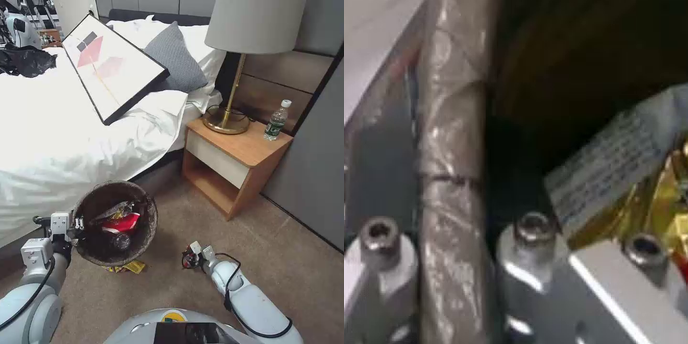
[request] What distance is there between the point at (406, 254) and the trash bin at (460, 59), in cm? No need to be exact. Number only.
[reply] 3
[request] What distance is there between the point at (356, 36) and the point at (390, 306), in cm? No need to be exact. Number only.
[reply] 19
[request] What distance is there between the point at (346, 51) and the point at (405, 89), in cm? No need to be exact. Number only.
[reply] 15
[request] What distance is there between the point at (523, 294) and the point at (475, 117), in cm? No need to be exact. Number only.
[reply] 3
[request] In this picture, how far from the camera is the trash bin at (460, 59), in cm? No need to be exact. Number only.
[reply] 11
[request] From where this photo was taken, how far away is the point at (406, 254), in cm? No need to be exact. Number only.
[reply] 10
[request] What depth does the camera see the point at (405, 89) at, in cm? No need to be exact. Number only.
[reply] 13
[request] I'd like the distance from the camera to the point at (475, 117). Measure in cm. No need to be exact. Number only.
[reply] 11
